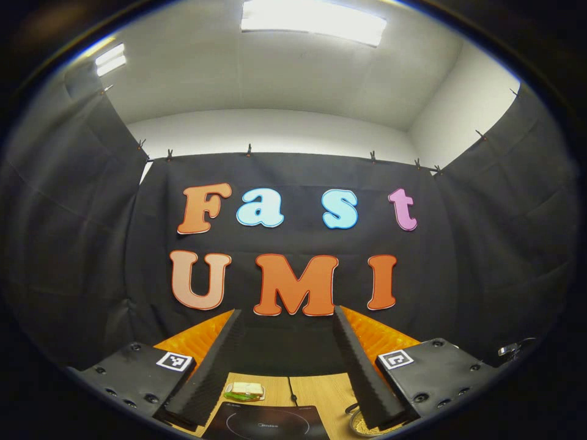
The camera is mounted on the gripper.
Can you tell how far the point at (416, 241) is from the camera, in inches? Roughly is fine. Approximately 33 inches.
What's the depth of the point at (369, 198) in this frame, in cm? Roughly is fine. Approximately 95 centimeters.
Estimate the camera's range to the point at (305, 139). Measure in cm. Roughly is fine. Approximately 209 centimeters.
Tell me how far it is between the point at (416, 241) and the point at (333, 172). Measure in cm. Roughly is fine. Approximately 61 centimeters.
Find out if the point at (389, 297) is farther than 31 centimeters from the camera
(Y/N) Y.
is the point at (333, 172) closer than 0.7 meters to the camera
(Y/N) N.
